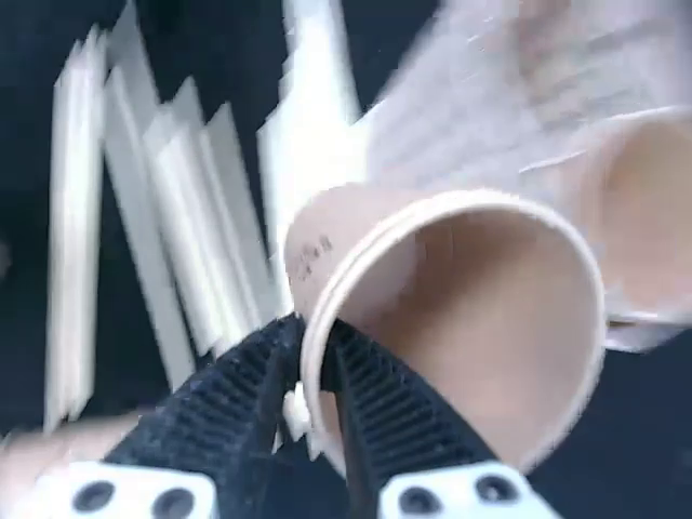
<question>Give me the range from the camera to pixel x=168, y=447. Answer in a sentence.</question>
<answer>The distance between the camera and pixel x=168, y=447 comes out to 3 inches.</answer>
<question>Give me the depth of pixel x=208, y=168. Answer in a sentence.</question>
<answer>The range from the camera to pixel x=208, y=168 is 12 inches.</answer>
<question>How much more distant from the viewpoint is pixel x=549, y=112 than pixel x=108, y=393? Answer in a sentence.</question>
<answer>Pixel x=549, y=112 sits deeper in the scene than pixel x=108, y=393, by 2 inches.</answer>
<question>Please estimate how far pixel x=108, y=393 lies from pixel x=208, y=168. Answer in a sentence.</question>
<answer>Pixel x=108, y=393 and pixel x=208, y=168 sit about 6 inches from each other.</answer>
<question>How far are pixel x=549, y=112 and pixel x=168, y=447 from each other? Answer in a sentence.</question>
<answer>The real-world distance between pixel x=549, y=112 and pixel x=168, y=447 is approximately 13 inches.</answer>
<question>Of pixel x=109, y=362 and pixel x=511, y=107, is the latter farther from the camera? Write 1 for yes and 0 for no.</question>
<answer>1</answer>
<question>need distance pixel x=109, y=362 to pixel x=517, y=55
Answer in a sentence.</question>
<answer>Pixel x=109, y=362 and pixel x=517, y=55 sit about 13 inches from each other.</answer>
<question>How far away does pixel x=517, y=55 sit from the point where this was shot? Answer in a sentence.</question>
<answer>Pixel x=517, y=55 lies at roughly 13 inches from the camera.</answer>
